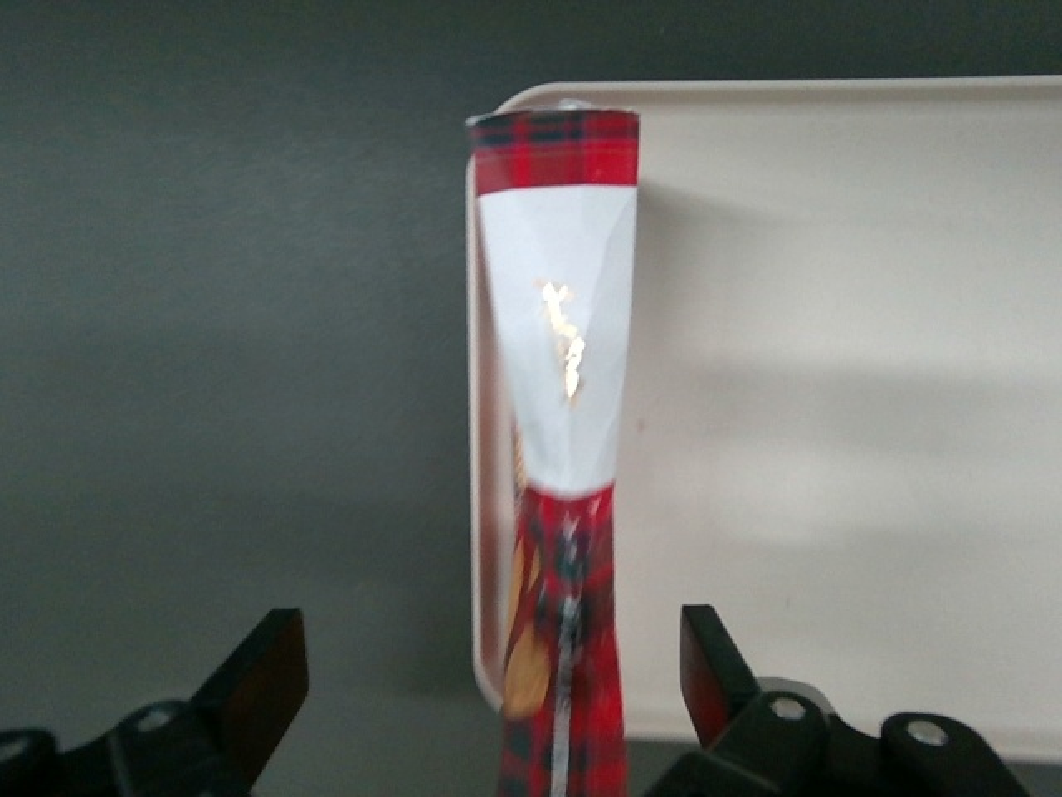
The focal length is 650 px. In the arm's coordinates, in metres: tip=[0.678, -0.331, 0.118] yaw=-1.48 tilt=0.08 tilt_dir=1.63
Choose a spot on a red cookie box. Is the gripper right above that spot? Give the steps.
Red cookie box: at (558, 331)
Where the gripper would land: (498, 578)
Gap right in the image ~ 0.018 m
Gap up in the image ~ 0.071 m
Image right, in the arm's axes = (cos(yaw), sin(yaw)) = (cos(-1.48), sin(-1.48)) = (0.091, -0.996)
Image up, in the arm's axes = (-sin(yaw), cos(yaw)) = (0.996, 0.091)
Move = gap right * image right + gap up * image up = 0.018 * (0.091, -0.996) + 0.071 * (0.996, 0.091) = (0.072, -0.011) m
Target = tip + move = (0.678, -0.331) + (0.072, -0.011) = (0.750, -0.342) m
Length of the move = sqrt(0.072**2 + (-0.011)**2) = 0.073 m
Lined up (within 0.02 m)? 0.073 >= 0.02, so no
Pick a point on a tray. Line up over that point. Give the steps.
Tray: at (828, 415)
Where the gripper would land: (498, 578)
Gap right in the image ~ 0.122 m
Gap up in the image ~ 0.031 m
Image right, in the arm's axes = (cos(yaw), sin(yaw)) = (cos(-1.48), sin(-1.48)) = (0.091, -0.996)
Image up, in the arm's axes = (-sin(yaw), cos(yaw)) = (0.996, 0.091)
Move = gap right * image right + gap up * image up = 0.122 * (0.091, -0.996) + 0.031 * (0.996, 0.091) = (0.042, -0.119) m
Target = tip + move = (0.678, -0.331) + (0.042, -0.119) = (0.720, -0.450) m
Length of the move = sqrt(0.042**2 + (-0.119)**2) = 0.126 m
Already lined up (within 0.02 m)? 0.126 >= 0.02, so no
